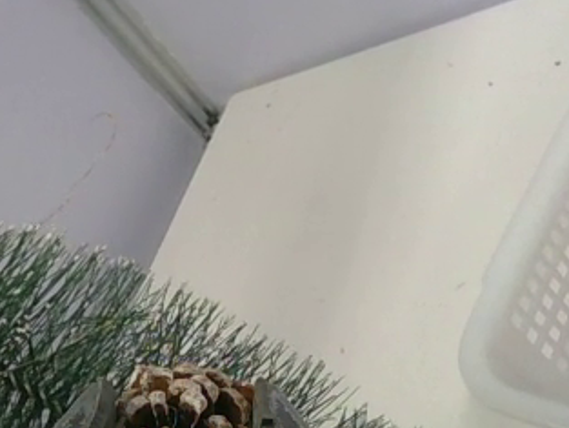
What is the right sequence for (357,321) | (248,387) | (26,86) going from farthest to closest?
(26,86), (357,321), (248,387)

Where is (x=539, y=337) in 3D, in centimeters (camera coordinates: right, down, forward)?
(13.0, 6.4, 37.4)

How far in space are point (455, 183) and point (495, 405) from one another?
0.943 feet

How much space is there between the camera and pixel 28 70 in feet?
2.529

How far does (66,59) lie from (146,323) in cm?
69.1

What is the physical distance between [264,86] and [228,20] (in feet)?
0.297

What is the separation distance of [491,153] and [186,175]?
456mm

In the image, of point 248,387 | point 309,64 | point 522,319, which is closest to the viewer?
point 248,387

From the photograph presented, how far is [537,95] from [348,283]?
0.209 m

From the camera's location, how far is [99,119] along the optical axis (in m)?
0.838

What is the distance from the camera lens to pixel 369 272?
57.8cm

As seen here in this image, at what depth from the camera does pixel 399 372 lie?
1.631ft

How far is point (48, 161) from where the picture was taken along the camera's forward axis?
77.4 cm

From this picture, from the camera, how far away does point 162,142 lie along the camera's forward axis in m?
0.912

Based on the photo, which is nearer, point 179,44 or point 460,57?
point 460,57

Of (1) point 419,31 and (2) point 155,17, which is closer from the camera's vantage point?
(1) point 419,31

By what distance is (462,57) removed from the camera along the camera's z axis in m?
0.690

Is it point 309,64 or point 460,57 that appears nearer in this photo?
point 460,57

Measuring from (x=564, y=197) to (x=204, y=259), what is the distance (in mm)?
406

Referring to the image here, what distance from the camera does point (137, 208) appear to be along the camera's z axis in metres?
0.863

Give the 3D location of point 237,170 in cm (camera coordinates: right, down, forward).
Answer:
(-5.3, -4.7, 79.7)

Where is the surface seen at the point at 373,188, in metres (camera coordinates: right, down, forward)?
(0.076, -0.021, 0.643)

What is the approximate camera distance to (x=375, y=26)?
0.782 m
